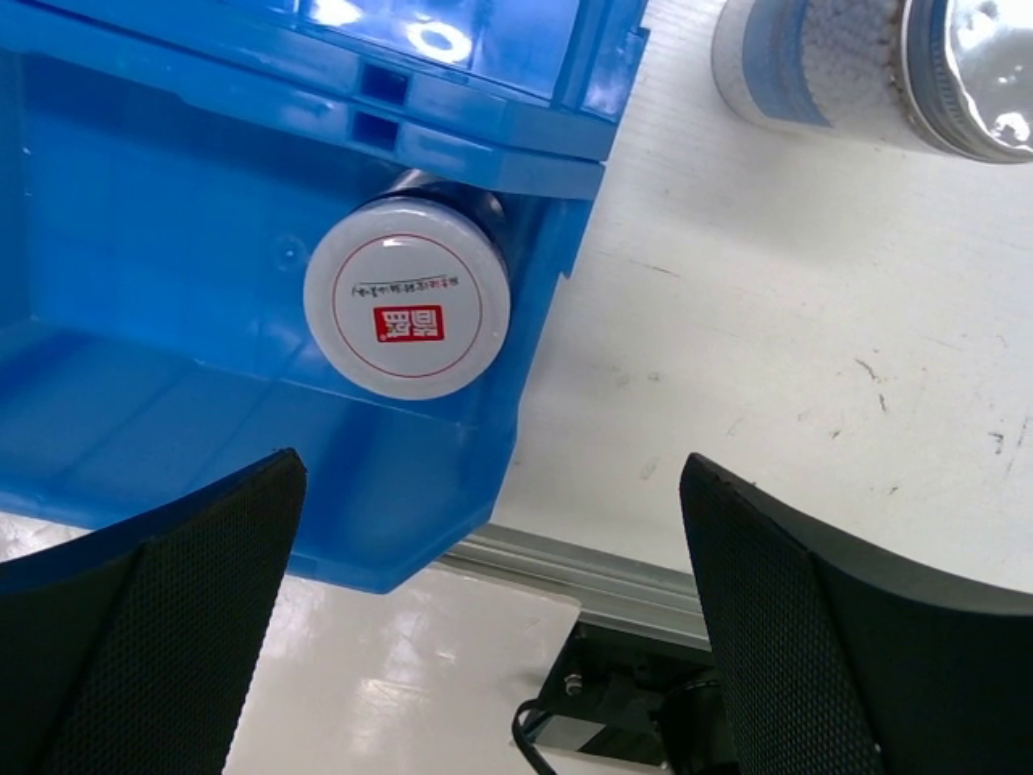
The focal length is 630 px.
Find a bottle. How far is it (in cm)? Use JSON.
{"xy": [407, 281], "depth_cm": 18.7}
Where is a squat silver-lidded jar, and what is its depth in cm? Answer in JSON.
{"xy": [909, 73], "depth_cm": 12.8}
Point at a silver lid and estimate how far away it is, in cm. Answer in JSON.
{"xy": [970, 47], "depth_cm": 11.7}
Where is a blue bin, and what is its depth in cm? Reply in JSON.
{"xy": [163, 218], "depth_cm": 26.9}
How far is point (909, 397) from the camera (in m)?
0.311
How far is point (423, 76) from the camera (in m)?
0.151
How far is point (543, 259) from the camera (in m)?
0.225
